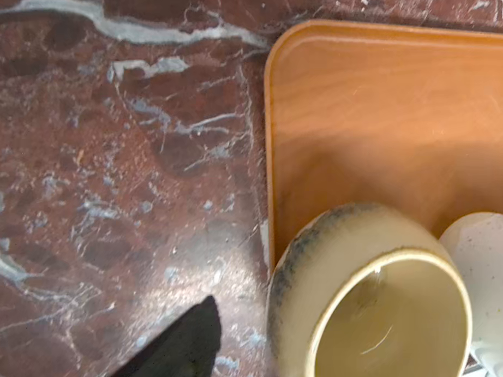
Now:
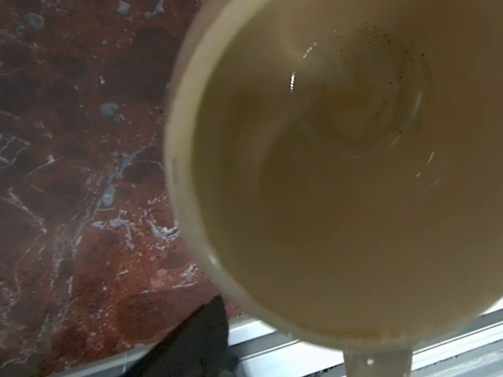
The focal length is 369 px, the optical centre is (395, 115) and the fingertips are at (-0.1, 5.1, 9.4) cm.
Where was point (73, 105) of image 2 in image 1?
[147, 266]
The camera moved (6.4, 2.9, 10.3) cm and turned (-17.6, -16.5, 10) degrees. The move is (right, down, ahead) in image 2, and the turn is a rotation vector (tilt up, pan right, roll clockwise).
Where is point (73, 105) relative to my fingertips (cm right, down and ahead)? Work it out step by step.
Match in image 1: (147, 266)
Lens distortion: small
Corrected for the turn = (147, 266) rotated by (17.6, 16.5, -10) degrees = (306, 159)
Disparity in x = 306 - 73 = 233 px
Pixels from centre = 306 - 395 = -89 px
Depth = (focal length * move right - pixels from centre * move ahead) / disparity = (369 * 6.4 - (-89) * 10.3) / 233 = (2361.6 - (-916.7)) / 233 = 3278.3 / 233 = 14.1 cm
Right of the camera = (x - centre x) * depth / focal length = (73 - 395) * 14.1 / 369 = -12.3 cm
Down from the camera = (y - centre y) * depth / focal length = (105 - 115) * 14.1 / 369 = -0.4 cm
From the fingertips = (right, down, depth) - fingertips = (-12.3, -0.4, 14.1) - (-0.1, 5.1, 9.4) = (-12.2, -5.5, 4.7) cm
Would closing now pinch that exact spot? no
